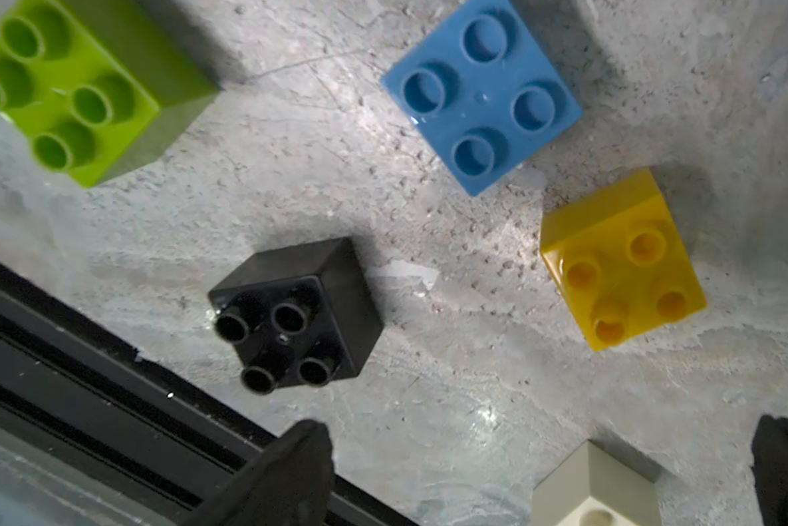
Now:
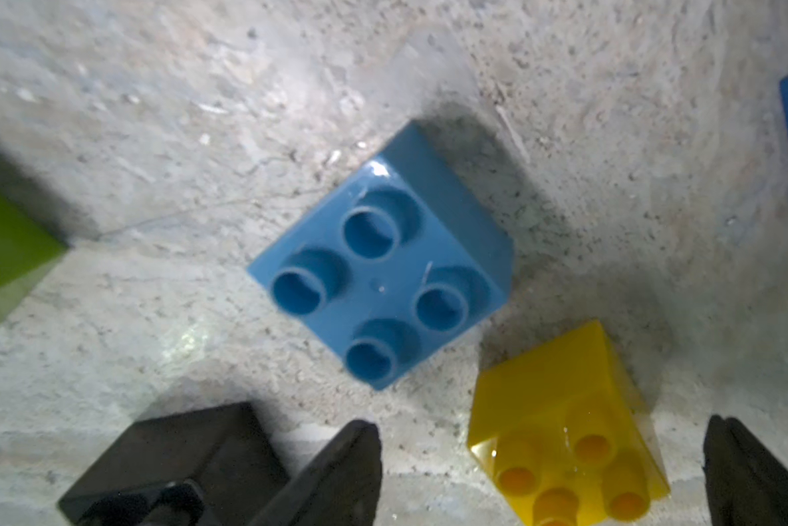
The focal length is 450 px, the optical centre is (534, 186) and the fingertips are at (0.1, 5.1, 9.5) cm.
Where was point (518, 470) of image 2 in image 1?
[582, 266]
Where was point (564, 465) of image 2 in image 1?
[616, 268]
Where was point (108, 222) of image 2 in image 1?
[253, 67]
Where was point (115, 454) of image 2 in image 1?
[246, 267]
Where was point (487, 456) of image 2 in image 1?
[556, 263]
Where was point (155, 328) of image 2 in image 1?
[281, 165]
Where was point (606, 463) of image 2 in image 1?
[657, 261]
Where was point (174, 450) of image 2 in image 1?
[295, 262]
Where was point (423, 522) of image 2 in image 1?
[486, 360]
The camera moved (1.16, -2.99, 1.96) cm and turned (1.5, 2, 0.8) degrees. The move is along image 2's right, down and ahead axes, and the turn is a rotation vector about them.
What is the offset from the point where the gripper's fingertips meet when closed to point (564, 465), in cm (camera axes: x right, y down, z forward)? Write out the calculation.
Same point in image 1: (616, 268)
Lens distortion: small
Without the rotation = (616, 268) rotated by (-1.5, -2, -0.8) degrees = (601, 279)
Disparity in y = 279 − 465 = -186 px
Pixels from centre = 279 − 186 = 93 px
Depth = (focal length × move down − pixels from centre × move ahead) / disparity = (450 × (-2.99) − 93 × 1.96) / (-186) = (-1345.5 − 182.28) / (-186) = -1527.78 / (-186) = 8.2 cm
Right of the camera ≈ 0.5 cm
Down from the camera ≈ 4.8 cm
From the fingertips = (right, down, depth) − fingertips = (0.5, 4.8, 8.2) − (0.1, 5.1, 9.5) = (0.4, -0.3, -1.3) cm
Is that point where the fingertips would close? yes
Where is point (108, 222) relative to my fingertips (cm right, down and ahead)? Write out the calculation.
Same point in image 1: (253, 67)
Lens distortion: small
Without the rotation = (253, 67) rotated by (-1.5, -2, -0.8) degrees = (231, 81)
Disparity in y = 81 − 222 = -141 px
Pixels from centre = 81 − 186 = -105 px
Depth = (focal length × move down − pixels from centre × move ahead) / disparity = (450 × (-2.99) − (-105) × 1.96) / (-141) = (-1345.5 − (-205.8)) / (-141) = -1139.7 / (-141) = 8.1 cm
Right of the camera = (x − centre x) × depth / focal length = (108 − 534) × 8.1 / 450 = -7.7 cm
Down from the camera = (y − centre y) × depth / focal length = (222 − 186) × 8.1 / 450 = 0.6 cm
From the fingertips = (right, down, depth) − fingertips = (-7.7, 0.6, 8.1) − (0.1, 5.1, 9.5) = (-7.8, -4.5, -1.4) cm
Is that point where the fingertips would close? no
